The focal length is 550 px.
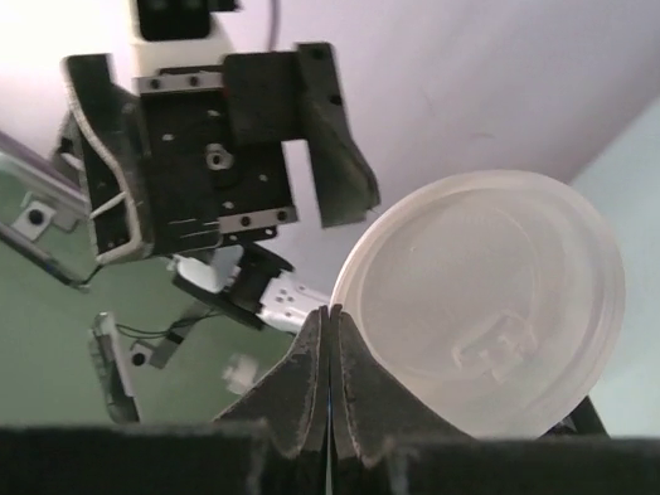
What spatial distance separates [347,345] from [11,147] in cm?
84.5

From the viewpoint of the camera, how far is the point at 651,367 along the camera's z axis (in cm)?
48.5

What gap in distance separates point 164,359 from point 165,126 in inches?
29.42

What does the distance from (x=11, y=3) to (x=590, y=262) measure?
0.79m

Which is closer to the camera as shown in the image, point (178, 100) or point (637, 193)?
point (178, 100)

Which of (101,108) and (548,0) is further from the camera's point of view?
(548,0)

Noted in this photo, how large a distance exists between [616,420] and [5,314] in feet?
3.18

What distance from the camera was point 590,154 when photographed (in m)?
0.77

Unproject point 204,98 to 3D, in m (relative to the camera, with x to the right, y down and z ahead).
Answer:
(-0.069, -0.082, 0.301)

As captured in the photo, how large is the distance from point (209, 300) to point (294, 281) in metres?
0.10

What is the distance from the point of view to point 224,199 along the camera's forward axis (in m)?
0.30

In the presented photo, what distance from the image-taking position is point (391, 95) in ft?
2.40

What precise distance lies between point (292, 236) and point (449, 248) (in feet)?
2.29

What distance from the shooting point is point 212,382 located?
97.5cm

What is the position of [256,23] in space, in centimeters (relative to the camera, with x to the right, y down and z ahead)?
(-9.2, -28.1, 68.6)

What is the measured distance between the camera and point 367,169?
0.23 m

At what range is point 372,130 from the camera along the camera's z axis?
757mm

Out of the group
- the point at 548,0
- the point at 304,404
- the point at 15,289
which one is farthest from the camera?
the point at 15,289

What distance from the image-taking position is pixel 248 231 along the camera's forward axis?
298mm

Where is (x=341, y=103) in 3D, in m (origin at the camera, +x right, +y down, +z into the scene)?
(0.006, -0.074, 0.283)

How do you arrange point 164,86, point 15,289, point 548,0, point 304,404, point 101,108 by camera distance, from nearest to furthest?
point 304,404
point 101,108
point 164,86
point 548,0
point 15,289

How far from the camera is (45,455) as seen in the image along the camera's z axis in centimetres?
3.3

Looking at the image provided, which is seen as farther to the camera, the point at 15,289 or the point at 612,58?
the point at 15,289
